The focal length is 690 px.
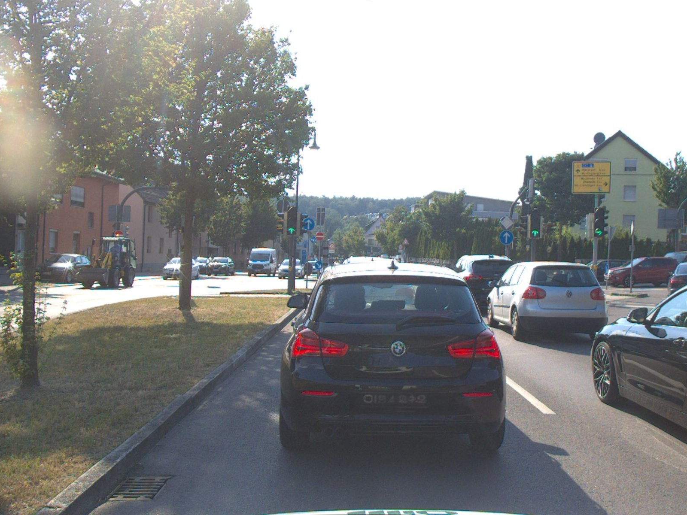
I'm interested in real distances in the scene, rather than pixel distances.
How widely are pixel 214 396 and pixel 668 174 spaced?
59396 mm

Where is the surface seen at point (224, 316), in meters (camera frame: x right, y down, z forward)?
(-2.76, 1.31, 16.21)

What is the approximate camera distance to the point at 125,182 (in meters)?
18.6

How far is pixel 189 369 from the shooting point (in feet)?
28.1

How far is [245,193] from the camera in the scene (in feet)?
63.8

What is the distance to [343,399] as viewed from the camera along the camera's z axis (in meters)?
4.88

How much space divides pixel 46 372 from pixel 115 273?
26732mm

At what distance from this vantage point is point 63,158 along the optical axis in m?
7.30

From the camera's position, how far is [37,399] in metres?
6.56

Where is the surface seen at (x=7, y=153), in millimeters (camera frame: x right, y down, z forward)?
(-3205, -949, 6719)

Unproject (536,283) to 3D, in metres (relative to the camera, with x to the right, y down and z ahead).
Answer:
(3.59, 0.46, 12.77)

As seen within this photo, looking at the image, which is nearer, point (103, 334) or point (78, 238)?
point (103, 334)

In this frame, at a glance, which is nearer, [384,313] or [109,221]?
[384,313]

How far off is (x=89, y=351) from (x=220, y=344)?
1.93 m

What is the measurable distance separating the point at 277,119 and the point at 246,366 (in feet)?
26.0

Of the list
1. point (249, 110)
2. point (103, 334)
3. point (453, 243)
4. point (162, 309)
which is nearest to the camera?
point (103, 334)

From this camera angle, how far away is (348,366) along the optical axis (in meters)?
4.90

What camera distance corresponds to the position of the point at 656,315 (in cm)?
657

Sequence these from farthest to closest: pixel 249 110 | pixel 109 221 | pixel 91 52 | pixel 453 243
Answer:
pixel 453 243
pixel 109 221
pixel 249 110
pixel 91 52

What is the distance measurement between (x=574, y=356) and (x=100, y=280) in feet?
85.8

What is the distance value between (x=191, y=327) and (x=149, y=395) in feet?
22.5

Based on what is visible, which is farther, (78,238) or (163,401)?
(78,238)

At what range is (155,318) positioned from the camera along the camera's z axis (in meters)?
15.4
